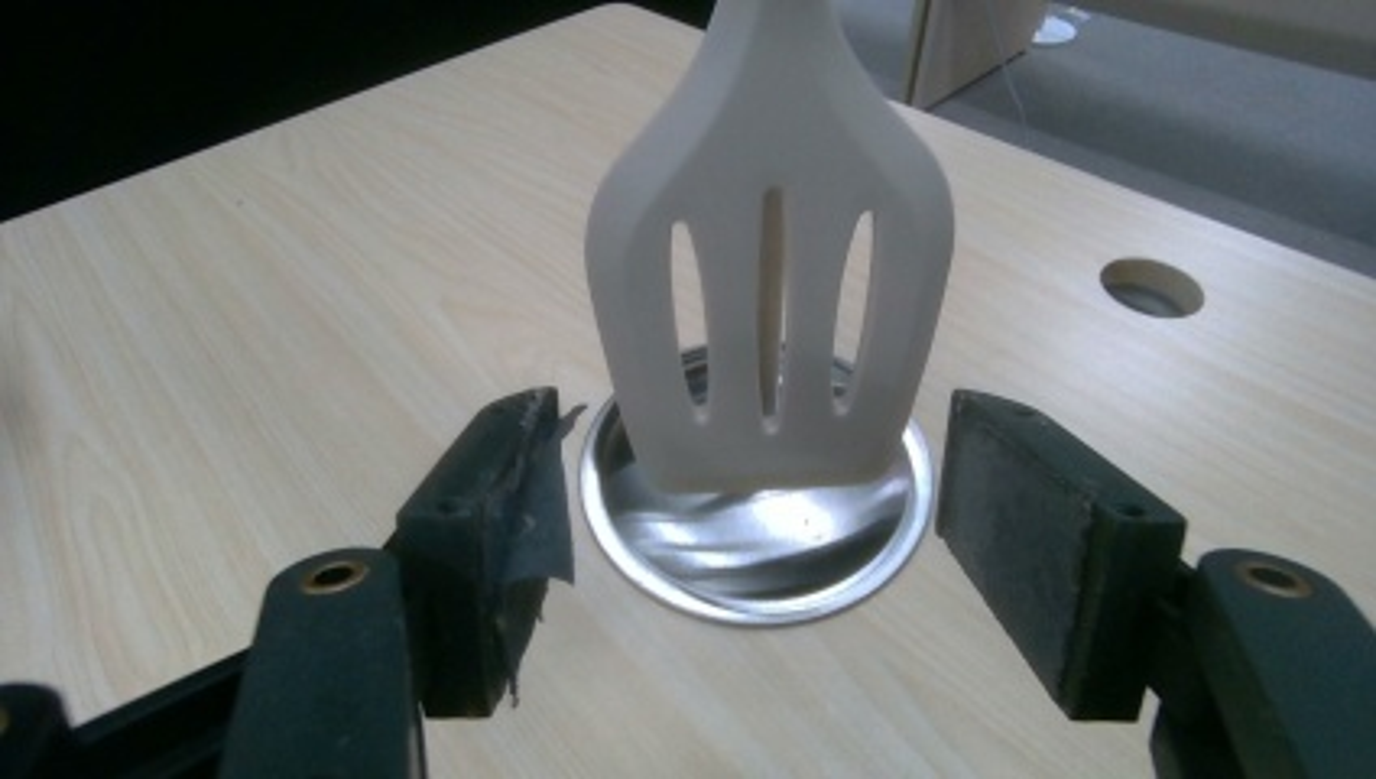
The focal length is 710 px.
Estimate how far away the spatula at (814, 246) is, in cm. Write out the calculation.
Real span ≈ 7.1 cm
Opposite edges: (585, 246), (949, 246)
Span in the image = 949 - 585 = 364 px
Distance from the camera = focal length · real span / span in the image = 710 · 7.1 / 364 = 13.8 cm
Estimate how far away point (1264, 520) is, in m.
0.276
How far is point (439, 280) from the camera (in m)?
0.400
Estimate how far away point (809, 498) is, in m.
0.288
